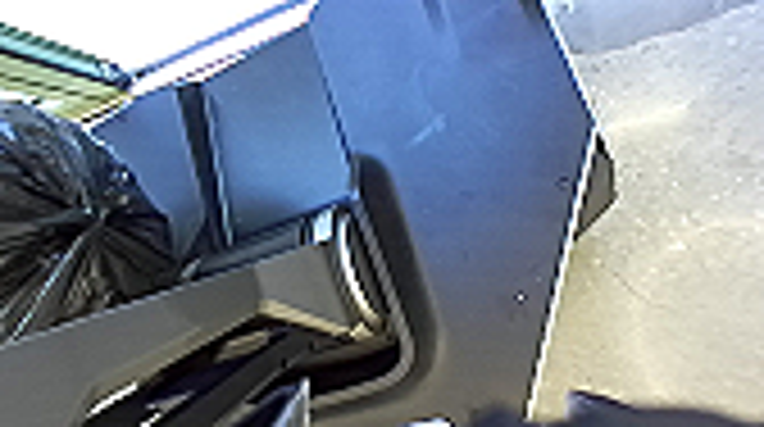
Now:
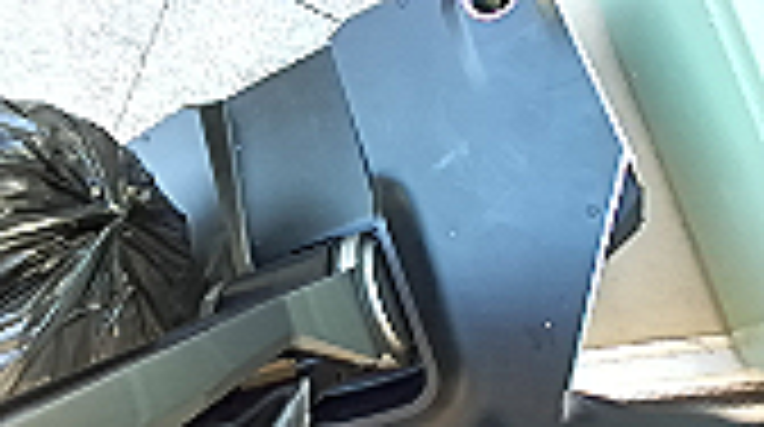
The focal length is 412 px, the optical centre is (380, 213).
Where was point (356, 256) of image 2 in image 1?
[330, 230]
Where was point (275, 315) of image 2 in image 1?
[243, 280]
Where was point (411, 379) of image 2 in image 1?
[387, 352]
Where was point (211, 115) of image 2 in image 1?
[188, 96]
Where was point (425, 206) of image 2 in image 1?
[400, 181]
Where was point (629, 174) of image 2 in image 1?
[599, 147]
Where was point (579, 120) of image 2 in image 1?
[551, 93]
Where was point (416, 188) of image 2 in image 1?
[391, 163]
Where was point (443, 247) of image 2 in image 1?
[417, 221]
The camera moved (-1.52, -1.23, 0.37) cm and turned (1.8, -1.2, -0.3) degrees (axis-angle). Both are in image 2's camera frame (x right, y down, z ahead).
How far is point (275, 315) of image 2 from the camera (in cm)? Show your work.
Same point in image 1: (243, 280)
Lens distortion: small
With the camera's turn undone = (243, 280) rotated by (-1.8, 1.2, 0.3) degrees = (251, 292)
Shift in x = 251 - 275 = -24 px
Pixels from centre = 251 - 380 = -129 px
Depth = (focal length · move right - pixels from centre · move ahead) / shift = (412 · (-1.52) - (-129) · 0.37) / (-24) = (-626.24 - (-47.73)) / (-24) = -578.51 / (-24) = 24.1 cm
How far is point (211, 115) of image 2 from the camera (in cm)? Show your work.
Same point in image 1: (188, 96)
Lens distortion: small
With the camera's turn undone = (188, 96) rotated by (-1.8, 1.2, 0.3) degrees = (201, 110)
Shift in x = 201 - 211 = -10 px
Pixels from centre = 201 - 380 = -179 px
Depth = (focal length · move right - pixels from centre · move ahead) / shift = (412 · (-1.52) - (-179) · 0.37) / (-10) = (-626.24 - (-66.23)) / (-10) = -560.01 / (-10) = 56.0 cm
